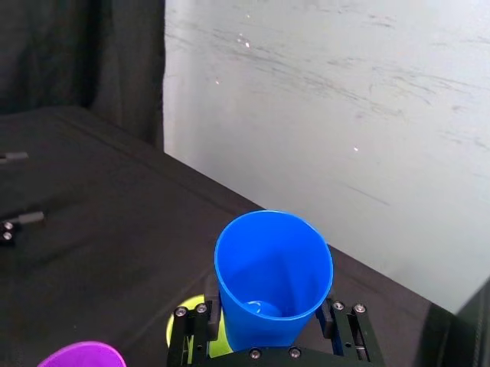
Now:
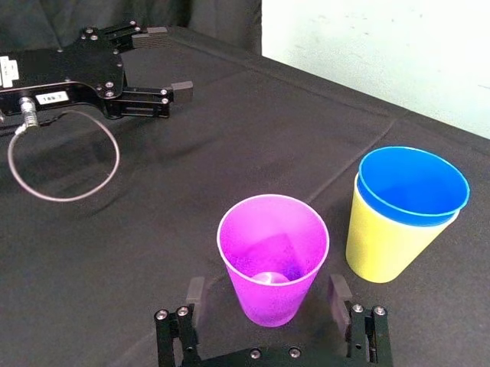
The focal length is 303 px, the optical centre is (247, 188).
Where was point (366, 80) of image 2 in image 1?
[257, 166]
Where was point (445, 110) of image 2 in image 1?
[319, 198]
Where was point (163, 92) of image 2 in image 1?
[7, 226]
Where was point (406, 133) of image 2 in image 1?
hidden
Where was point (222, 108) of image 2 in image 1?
[101, 206]
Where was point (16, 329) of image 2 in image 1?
out of view
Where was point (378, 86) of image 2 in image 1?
[267, 172]
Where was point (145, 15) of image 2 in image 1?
[42, 94]
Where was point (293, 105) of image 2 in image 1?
[171, 206]
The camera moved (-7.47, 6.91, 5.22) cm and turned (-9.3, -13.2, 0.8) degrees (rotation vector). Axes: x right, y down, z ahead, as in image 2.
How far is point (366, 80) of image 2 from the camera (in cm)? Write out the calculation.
In image 1: (257, 166)
Lens distortion: small
Without the rotation = (257, 166) rotated by (9.3, 13.2, -0.8) degrees = (329, 113)
Parallax in x = 329 - 366 = -37 px
Pixels from centre = 329 - 247 = 82 px
Depth = (focal length * move right - pixels from centre * move ahead) / parallax = (303 * (-7.47) - 82 * 5.22) / (-37) = (-2263.41 - 428.04) / (-37) = -2691.45 / (-37) = 72.7 cm
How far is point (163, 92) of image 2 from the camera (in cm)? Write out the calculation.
In image 1: (7, 226)
Lens distortion: small
Without the rotation = (7, 226) rotated by (9.3, 13.2, -0.8) degrees = (106, 177)
Parallax in y = 177 - 92 = 85 px
Pixels from centre = 177 - 188 = -11 px
Depth = (focal length * move down - pixels from centre * move ahead) / parallax = (303 * 6.91 - (-11) * 5.22) / 85 = (2093.73 - (-57.42)) / 85 = 2151.15 / 85 = 25.3 cm
